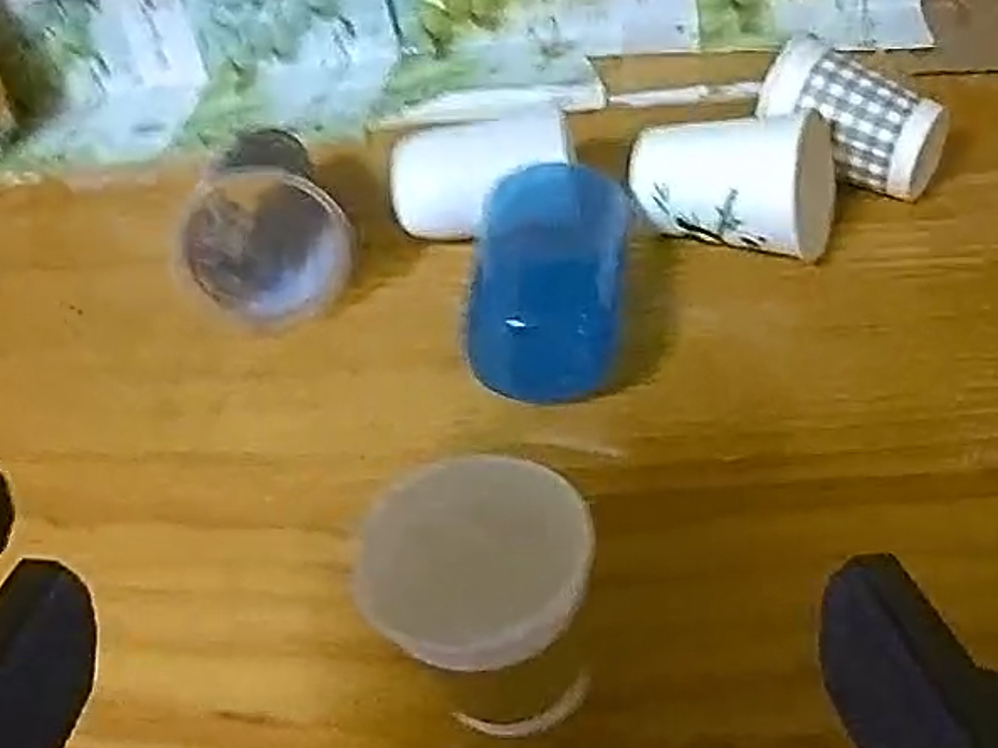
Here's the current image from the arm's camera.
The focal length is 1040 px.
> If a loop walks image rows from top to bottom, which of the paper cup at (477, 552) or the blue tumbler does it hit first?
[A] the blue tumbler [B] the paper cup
[A]
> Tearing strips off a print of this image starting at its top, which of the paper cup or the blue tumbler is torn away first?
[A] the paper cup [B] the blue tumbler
[B]
